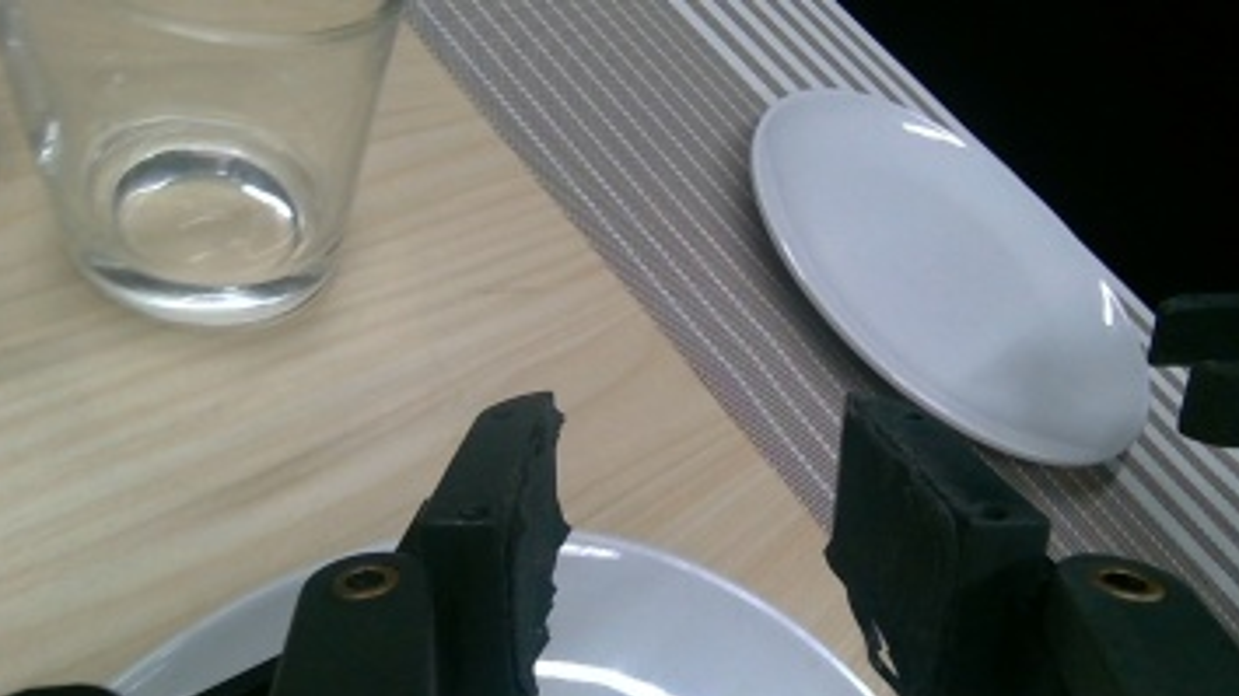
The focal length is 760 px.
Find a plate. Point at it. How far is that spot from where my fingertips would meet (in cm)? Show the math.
Where the fingertips would meet: at (704, 463), depth ≈ 11.2 cm
Plate: at (950, 274), depth ≈ 33.2 cm
Forward = object depth − fingertip depth = 33.2 − 11.2 = 22.0 cm
Right of the fingertips ≈ 12.9 cm
Down from the fingertips ≈ -7.0 cm
Straight-line distance = √(forward² + right² + down²) = √(22.0² + 12.9² + (-7.0)²) = 26.4 cm
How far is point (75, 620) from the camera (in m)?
0.143
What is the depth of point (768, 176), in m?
0.293
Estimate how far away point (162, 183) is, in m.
0.148
